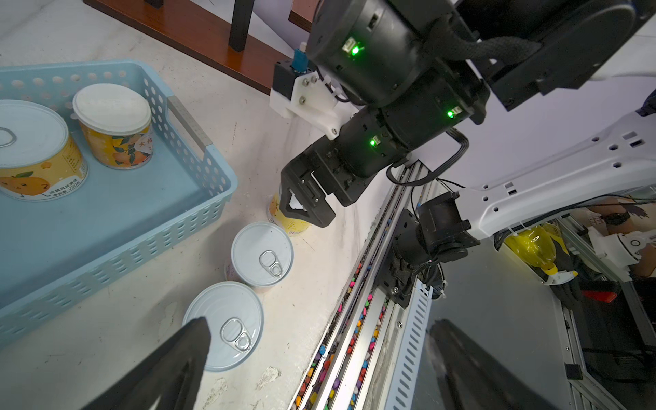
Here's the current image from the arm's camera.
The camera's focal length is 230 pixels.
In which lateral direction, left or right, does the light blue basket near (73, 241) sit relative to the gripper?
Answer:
left
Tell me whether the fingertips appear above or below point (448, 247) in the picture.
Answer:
below
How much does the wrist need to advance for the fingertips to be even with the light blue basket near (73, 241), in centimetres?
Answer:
14.1
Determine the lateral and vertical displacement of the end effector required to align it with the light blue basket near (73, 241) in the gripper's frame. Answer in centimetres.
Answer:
left: 26.8, down: 5.9
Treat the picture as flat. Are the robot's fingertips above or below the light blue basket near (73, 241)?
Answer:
below
